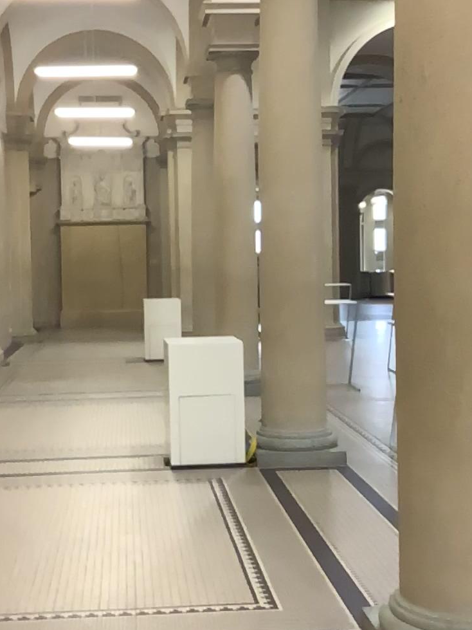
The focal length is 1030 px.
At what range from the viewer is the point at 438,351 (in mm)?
4118

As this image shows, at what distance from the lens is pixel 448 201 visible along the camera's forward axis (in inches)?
160

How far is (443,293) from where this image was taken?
4.09 m

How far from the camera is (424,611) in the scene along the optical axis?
4.18 meters

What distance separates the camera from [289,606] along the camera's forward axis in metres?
4.83

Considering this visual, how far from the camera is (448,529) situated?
13.6ft

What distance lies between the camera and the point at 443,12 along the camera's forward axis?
400 cm
